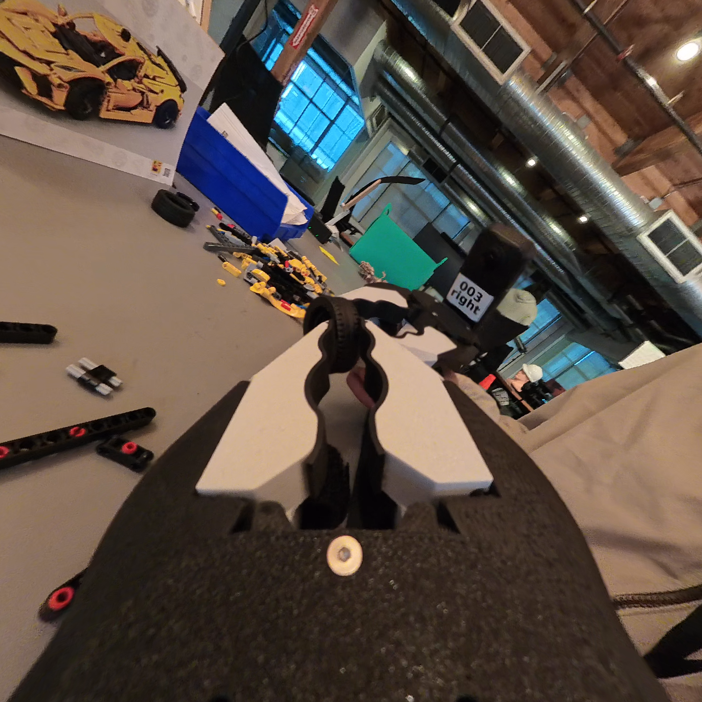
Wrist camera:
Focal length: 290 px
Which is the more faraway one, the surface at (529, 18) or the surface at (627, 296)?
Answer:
surface at (627, 296)
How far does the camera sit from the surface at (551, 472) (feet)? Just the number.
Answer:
0.9
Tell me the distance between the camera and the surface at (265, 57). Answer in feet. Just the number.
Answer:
15.3
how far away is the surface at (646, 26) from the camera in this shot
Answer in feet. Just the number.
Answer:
7.8
